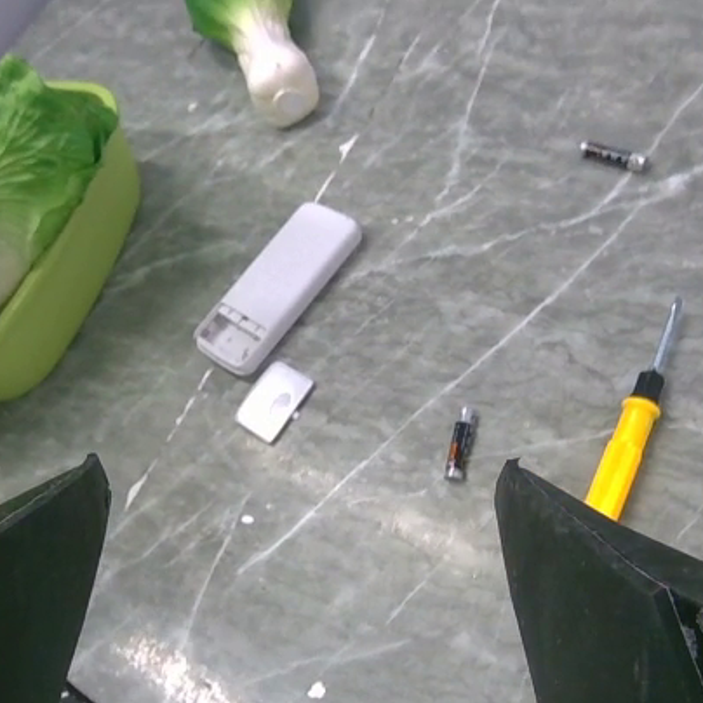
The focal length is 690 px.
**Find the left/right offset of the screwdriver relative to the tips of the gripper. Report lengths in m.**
Looks like 0.147 m right.

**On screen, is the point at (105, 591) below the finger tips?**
Yes.

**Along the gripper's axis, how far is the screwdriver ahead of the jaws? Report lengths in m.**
0.104 m in the pointing direction.

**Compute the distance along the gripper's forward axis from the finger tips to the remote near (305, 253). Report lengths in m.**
That'd be 0.292 m.

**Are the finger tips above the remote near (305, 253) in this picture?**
No.

